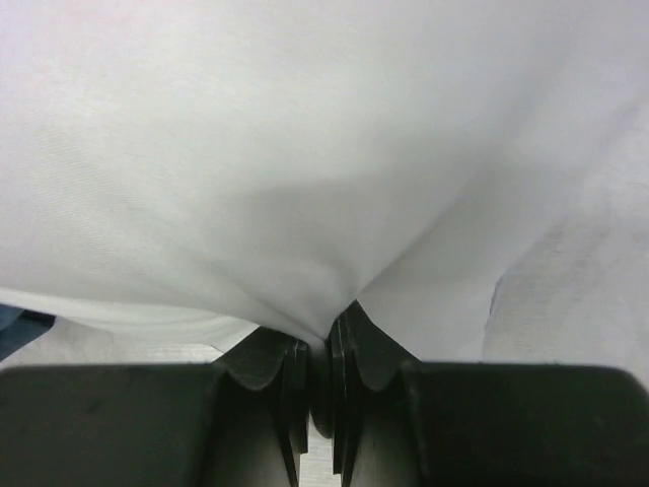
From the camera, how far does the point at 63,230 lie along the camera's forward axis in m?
0.192

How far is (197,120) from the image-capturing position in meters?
0.210

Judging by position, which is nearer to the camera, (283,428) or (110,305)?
(283,428)

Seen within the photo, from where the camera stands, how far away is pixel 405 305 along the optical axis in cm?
24.3

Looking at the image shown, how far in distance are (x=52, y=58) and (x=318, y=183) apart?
0.158 m

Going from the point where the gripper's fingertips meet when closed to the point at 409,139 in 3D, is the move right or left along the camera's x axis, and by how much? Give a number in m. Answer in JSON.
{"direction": "right", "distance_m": 0.046}

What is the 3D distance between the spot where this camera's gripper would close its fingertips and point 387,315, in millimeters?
103

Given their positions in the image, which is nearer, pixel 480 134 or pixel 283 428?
pixel 283 428

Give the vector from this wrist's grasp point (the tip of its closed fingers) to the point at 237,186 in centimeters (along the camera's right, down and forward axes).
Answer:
(-4.5, -5.0, 5.6)

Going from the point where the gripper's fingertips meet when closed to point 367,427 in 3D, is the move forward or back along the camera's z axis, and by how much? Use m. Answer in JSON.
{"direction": "back", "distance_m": 0.102}

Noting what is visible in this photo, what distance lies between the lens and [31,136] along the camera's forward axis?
0.199 metres

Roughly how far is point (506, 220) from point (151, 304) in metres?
0.202

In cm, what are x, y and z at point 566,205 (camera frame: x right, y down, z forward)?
(13.8, -2.4, 23.1)

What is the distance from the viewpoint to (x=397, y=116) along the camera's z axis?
0.216 meters

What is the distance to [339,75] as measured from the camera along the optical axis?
0.701 ft

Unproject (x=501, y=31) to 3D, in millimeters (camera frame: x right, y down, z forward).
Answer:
(94, -118, 215)

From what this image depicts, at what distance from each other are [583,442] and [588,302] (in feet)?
0.771

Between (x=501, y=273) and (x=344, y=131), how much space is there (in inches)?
4.91

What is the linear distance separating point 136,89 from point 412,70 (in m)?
0.150

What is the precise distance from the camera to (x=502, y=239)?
0.775 ft

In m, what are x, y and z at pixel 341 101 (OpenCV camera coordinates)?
(0.006, -0.078, 0.213)

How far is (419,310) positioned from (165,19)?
21.8cm

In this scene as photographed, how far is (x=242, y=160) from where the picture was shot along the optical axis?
209mm

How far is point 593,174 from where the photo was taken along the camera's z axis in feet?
0.752
